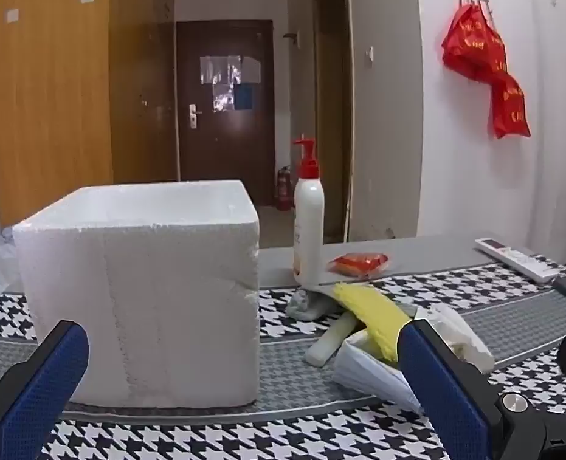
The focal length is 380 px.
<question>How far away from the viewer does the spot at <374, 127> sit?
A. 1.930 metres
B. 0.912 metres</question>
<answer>A</answer>
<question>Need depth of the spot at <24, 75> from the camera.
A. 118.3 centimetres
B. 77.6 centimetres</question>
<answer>A</answer>
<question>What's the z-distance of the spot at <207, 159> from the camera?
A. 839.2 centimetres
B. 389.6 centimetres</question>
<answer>B</answer>
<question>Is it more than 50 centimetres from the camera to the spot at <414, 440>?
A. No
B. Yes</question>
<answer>A</answer>
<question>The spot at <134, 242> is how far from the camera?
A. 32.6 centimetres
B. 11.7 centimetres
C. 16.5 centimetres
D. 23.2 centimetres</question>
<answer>D</answer>
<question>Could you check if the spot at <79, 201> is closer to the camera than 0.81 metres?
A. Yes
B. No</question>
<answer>A</answer>
